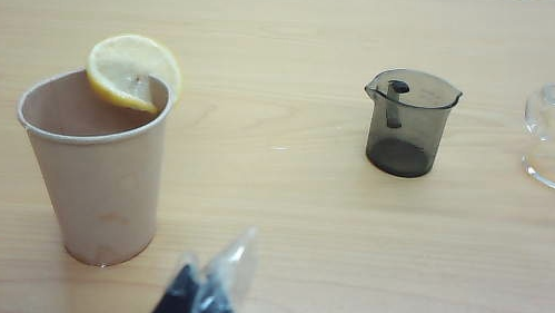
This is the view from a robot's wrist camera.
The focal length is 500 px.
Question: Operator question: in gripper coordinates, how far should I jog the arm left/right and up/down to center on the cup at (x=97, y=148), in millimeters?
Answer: 61 to the left, 61 down

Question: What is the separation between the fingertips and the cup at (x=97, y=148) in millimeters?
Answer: 152

